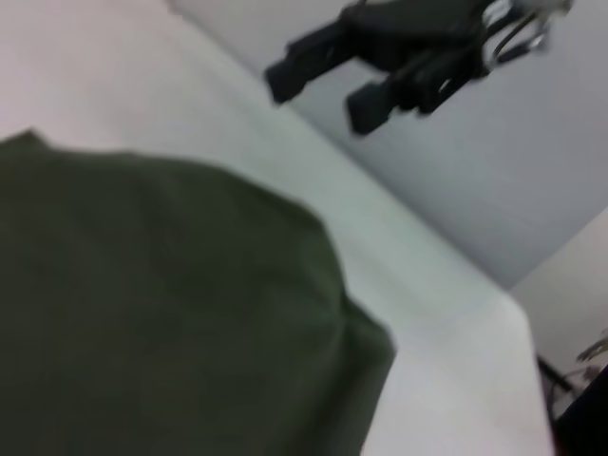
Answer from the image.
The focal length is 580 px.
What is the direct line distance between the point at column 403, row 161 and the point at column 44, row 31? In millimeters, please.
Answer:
425mm
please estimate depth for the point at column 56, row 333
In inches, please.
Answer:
8.2in
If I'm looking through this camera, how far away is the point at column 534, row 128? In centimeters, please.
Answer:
66.6cm
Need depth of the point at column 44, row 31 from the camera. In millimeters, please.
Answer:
449mm
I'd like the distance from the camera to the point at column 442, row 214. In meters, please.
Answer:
0.724m
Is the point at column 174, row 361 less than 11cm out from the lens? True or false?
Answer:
False
